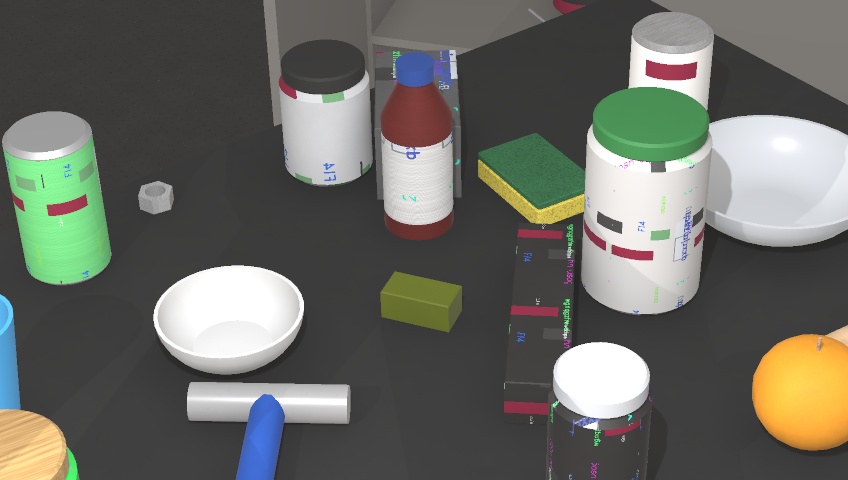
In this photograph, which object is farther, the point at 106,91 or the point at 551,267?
the point at 106,91

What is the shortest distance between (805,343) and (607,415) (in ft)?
0.571

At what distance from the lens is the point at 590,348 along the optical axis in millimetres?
1042

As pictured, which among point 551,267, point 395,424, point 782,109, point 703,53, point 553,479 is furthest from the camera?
point 782,109

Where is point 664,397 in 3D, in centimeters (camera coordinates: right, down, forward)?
(16.9, 11.0, 116.8)

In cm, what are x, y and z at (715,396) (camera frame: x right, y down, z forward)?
(20.4, 11.0, 116.8)

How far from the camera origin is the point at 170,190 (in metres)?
1.368

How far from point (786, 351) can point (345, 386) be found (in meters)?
0.298

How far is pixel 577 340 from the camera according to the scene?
4.006 ft

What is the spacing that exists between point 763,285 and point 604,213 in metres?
0.156

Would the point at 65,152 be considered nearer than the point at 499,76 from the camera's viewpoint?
Yes

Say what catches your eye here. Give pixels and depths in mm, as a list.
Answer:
- hammer (266, 415): 1123 mm
- can (57, 197): 1237 mm

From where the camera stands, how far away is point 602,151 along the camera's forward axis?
118.0 cm

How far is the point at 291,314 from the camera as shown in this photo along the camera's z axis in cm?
122.1

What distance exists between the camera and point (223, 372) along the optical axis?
3.847 ft

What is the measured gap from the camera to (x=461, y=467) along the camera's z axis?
3.656 feet

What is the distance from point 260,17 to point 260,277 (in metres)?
2.317

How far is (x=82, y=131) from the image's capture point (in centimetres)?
124.0
